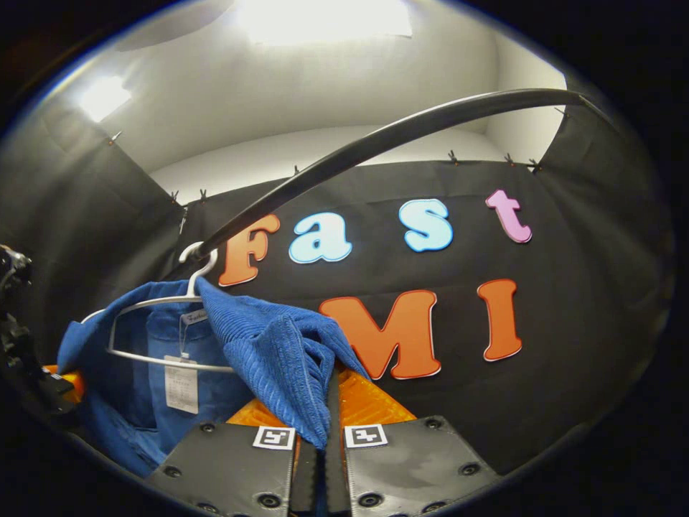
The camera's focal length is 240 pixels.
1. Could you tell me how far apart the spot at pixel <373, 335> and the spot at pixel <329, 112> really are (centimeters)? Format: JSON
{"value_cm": 216.8}
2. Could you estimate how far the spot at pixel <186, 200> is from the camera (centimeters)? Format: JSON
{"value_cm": 118.1}
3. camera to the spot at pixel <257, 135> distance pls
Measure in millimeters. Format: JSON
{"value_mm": 1888}
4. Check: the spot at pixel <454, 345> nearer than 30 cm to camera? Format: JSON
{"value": false}
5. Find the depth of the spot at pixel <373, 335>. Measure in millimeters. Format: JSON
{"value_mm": 669}
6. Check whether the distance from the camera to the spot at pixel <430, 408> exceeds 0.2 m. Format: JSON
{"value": true}
